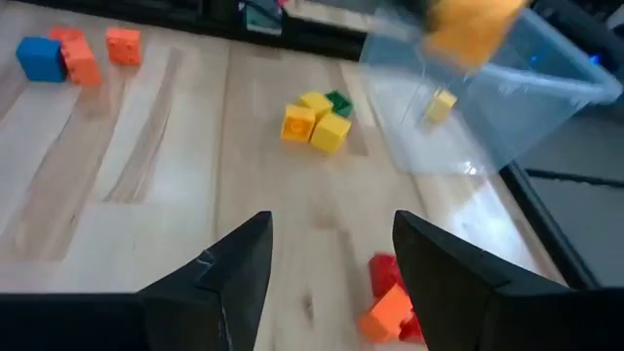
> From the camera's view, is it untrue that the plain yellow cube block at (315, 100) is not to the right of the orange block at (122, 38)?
yes
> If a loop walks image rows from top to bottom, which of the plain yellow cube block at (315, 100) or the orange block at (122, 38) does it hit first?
the orange block
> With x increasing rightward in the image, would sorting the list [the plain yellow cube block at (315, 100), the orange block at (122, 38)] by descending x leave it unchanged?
yes
